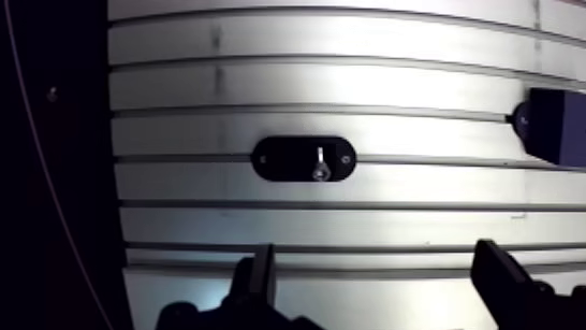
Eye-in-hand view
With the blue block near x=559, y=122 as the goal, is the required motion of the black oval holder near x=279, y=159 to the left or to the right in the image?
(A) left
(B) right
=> B
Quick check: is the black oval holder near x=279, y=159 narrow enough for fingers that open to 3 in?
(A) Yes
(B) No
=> A
